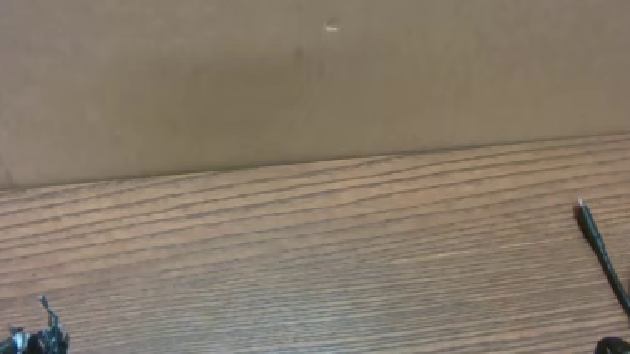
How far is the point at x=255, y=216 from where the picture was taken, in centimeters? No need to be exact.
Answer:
35
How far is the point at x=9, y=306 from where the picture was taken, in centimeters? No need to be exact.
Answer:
31
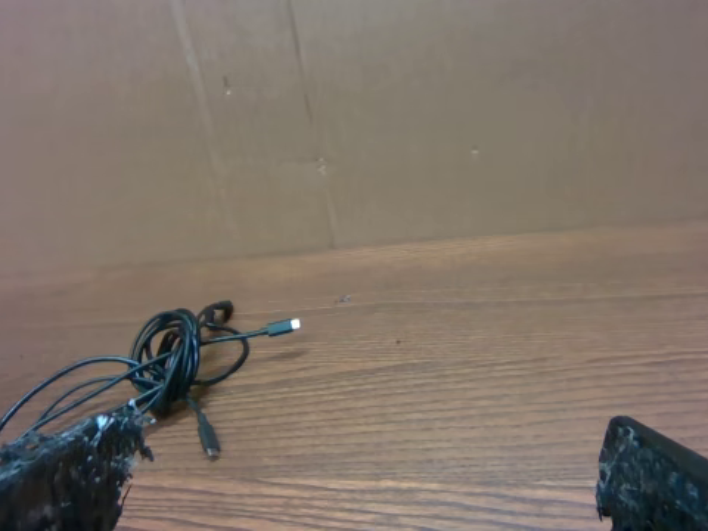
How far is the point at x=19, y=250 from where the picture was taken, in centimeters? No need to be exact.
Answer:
76
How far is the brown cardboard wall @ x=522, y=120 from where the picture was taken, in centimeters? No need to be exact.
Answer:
55
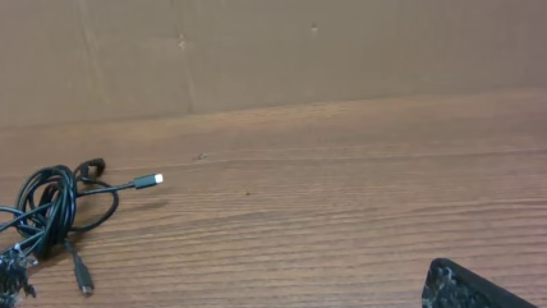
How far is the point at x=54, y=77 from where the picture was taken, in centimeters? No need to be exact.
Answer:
63
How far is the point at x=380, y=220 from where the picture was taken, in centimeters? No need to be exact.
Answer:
39
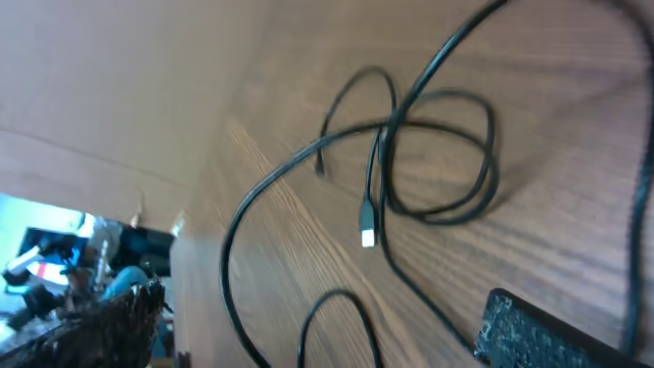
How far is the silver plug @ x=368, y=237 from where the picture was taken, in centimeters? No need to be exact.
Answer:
30
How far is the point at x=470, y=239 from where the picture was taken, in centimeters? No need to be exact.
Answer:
23
